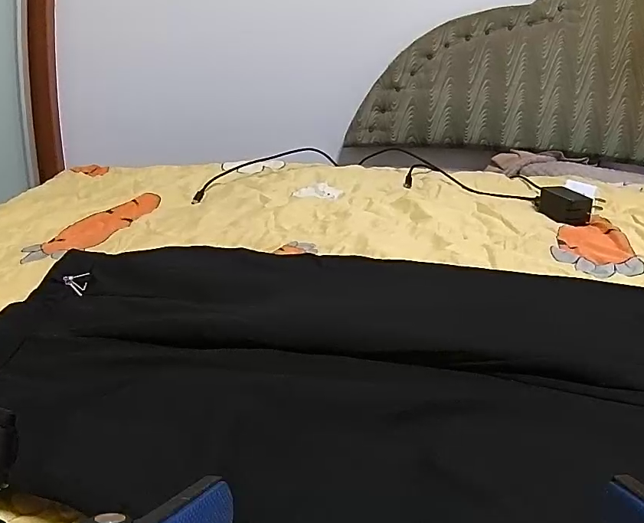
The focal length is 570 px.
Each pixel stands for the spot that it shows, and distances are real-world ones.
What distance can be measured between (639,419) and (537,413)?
6.2 cm

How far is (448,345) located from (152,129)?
115.5cm

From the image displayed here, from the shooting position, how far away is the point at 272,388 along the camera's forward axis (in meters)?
0.329

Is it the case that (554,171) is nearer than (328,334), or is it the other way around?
(328,334)

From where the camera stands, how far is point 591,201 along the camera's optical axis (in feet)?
2.157

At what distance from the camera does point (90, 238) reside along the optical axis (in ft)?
2.080

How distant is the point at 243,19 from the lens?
1209 millimetres

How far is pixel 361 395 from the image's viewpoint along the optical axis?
0.324 m

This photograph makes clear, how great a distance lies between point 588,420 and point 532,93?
1021 mm

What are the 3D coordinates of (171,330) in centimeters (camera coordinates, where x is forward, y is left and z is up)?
(40.4, 11.1, -4.7)

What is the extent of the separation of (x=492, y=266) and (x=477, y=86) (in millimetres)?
775

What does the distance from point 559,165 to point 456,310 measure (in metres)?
0.850

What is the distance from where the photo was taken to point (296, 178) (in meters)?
0.831

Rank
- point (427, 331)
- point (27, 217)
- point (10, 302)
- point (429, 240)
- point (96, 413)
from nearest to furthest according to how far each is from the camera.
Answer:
1. point (96, 413)
2. point (427, 331)
3. point (10, 302)
4. point (429, 240)
5. point (27, 217)

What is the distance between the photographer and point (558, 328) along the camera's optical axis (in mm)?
388

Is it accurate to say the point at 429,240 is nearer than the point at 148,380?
No

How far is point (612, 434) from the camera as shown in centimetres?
27.0

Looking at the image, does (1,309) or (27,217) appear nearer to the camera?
(1,309)

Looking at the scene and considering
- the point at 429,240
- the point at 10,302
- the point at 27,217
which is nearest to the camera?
the point at 10,302

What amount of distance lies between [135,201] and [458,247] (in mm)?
444

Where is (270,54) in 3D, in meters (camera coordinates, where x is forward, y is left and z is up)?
(1.231, 0.129, 0.469)

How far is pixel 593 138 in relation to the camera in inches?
45.56

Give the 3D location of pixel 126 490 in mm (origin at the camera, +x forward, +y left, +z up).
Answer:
(244, 97, -103)
